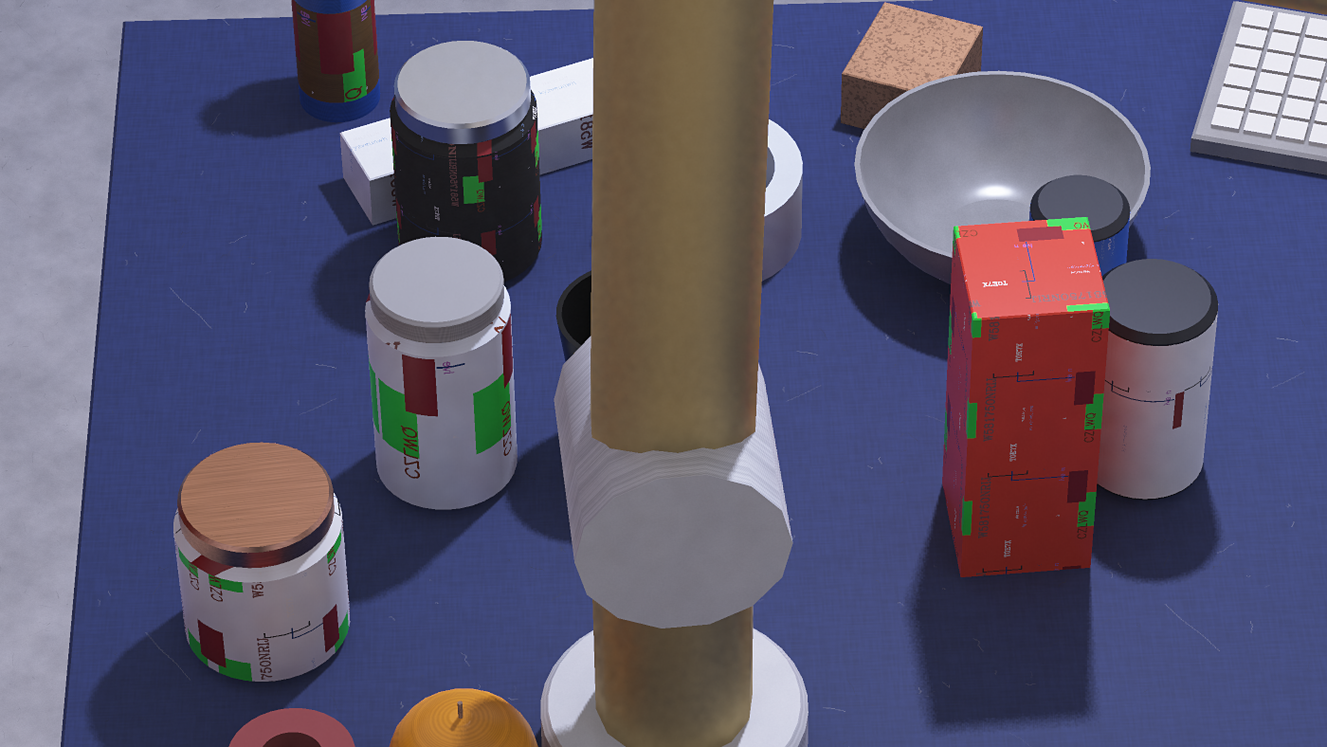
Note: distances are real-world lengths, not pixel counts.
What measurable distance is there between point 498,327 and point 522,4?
1.864m

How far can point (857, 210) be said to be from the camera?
8.774 ft

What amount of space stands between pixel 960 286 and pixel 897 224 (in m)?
0.268

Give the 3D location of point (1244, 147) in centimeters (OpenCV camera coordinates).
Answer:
(33.5, -13.0, 269.3)

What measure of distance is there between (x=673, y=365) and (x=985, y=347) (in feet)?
0.857

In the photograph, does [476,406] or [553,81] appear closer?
[476,406]

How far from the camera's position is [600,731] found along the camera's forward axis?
2339 mm

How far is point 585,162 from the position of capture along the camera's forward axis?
2.707 metres

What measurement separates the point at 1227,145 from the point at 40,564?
54.12 inches

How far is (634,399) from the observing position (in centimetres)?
216.1

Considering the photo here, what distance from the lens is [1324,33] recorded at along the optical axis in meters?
2.759

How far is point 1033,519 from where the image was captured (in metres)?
2.436

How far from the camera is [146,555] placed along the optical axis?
2.480 m

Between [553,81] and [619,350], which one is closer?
[619,350]

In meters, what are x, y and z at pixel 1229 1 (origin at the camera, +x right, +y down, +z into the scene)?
(0.341, -0.224, 2.809)

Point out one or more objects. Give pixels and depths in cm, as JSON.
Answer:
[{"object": "bowl", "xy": [986, 156], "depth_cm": 268.2}, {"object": "box", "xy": [1024, 395], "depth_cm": 237.4}]

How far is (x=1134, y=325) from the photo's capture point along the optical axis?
2423 millimetres

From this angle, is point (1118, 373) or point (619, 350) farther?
point (1118, 373)
